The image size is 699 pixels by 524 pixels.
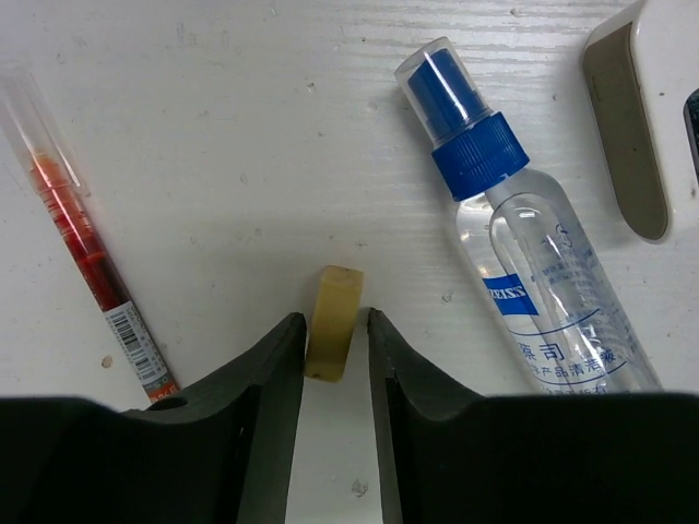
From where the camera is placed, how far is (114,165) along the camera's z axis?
14.5 centimetres

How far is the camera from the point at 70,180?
0.480 feet

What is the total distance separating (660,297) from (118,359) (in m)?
0.194

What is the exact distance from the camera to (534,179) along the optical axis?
0.117 meters

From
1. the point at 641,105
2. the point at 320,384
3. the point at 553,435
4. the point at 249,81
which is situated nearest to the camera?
the point at 553,435

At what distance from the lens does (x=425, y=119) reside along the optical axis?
12.1 centimetres

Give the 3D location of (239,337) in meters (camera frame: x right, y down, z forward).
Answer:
(-0.040, 0.026, 0.156)

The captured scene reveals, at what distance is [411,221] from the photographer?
5.65 inches

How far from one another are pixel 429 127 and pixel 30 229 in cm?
14.3

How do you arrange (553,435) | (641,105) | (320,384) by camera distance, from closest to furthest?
(553,435), (641,105), (320,384)

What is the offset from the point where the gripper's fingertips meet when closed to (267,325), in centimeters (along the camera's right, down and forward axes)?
(-2.5, 0.3, 0.5)

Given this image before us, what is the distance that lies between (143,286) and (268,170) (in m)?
0.062

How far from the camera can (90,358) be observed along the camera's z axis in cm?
16.2

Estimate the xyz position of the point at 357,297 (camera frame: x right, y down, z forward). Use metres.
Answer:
(0.002, 0.010, 0.130)

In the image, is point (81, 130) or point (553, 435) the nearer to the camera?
point (553, 435)

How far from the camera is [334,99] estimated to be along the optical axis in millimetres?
137

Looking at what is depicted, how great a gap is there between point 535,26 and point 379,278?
0.300 ft

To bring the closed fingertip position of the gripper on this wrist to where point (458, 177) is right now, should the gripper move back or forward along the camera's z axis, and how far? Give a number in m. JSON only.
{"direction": "back", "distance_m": 0.030}

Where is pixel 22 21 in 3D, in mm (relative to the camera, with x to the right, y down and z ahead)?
(-106, -78, 137)

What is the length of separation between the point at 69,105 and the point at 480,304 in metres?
0.153

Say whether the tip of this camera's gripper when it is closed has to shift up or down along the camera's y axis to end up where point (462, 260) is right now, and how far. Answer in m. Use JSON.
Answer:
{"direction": "up", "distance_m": 0.021}

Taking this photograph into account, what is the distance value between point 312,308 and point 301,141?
57 millimetres

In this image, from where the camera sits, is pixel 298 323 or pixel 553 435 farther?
pixel 298 323

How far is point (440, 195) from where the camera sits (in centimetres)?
14.1

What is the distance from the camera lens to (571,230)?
0.117 meters

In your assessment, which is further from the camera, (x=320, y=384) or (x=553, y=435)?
(x=320, y=384)

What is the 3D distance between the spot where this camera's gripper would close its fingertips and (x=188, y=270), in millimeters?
55
